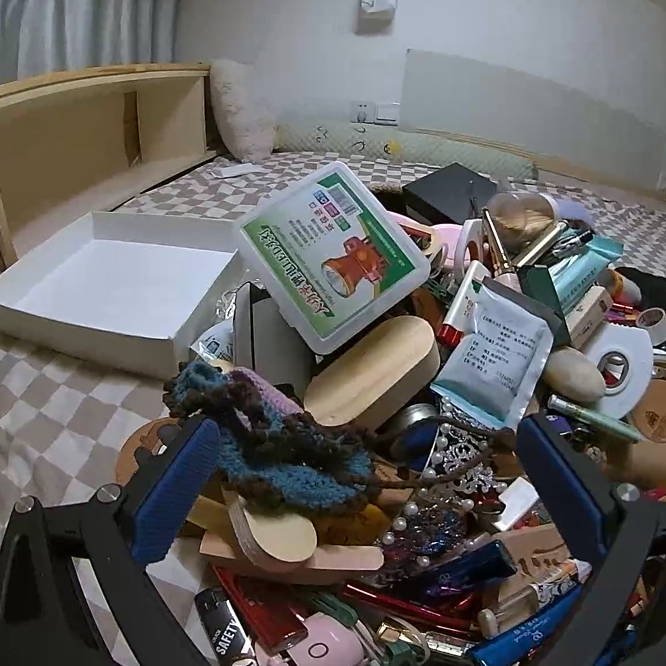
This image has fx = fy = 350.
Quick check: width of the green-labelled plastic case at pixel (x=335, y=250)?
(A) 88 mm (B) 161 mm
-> A
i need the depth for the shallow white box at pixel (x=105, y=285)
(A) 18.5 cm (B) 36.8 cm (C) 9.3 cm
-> B
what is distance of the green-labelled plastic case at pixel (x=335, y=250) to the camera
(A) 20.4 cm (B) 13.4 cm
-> A
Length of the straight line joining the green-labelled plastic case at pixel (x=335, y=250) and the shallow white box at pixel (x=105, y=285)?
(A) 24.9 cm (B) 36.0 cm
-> B
